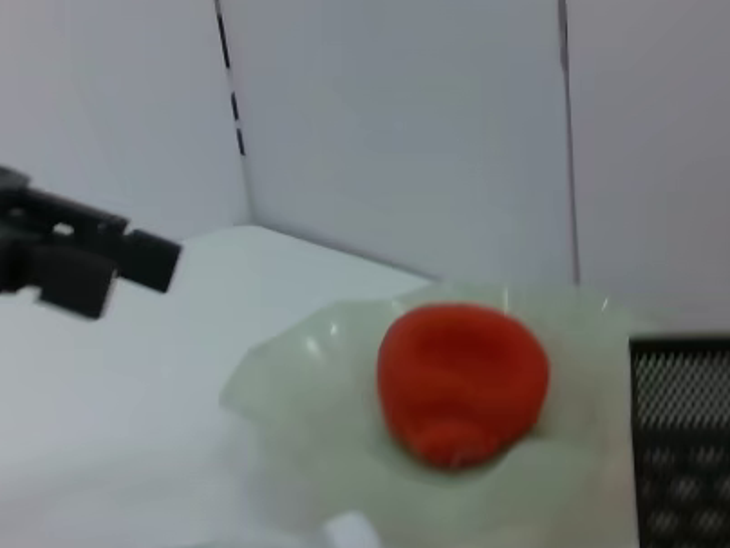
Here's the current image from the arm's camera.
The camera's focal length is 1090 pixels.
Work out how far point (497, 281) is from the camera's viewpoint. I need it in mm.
about 739 mm
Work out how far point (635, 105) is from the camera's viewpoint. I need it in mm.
about 596 mm
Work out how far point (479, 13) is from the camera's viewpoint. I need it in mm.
about 673 mm
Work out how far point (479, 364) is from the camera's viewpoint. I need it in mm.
about 530 mm
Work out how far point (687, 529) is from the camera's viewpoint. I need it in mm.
about 343 mm
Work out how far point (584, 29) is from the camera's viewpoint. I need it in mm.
about 608 mm
